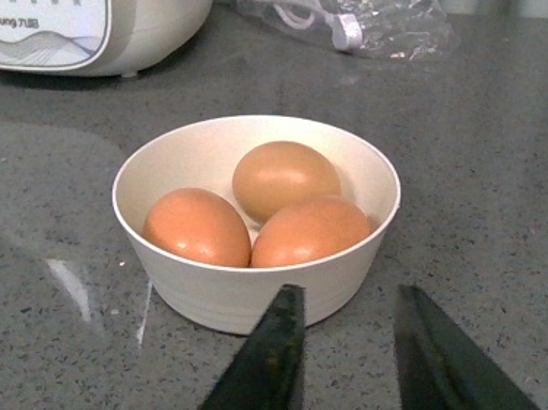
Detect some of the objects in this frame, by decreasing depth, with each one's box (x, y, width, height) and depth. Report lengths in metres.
1. white bowl: [113, 115, 287, 221]; 0.289 m
2. brown egg: [232, 142, 108, 81]; 0.264 m
3. brown egg: [142, 188, 109, 79]; 0.227 m
4. brown egg: [251, 196, 120, 72]; 0.224 m

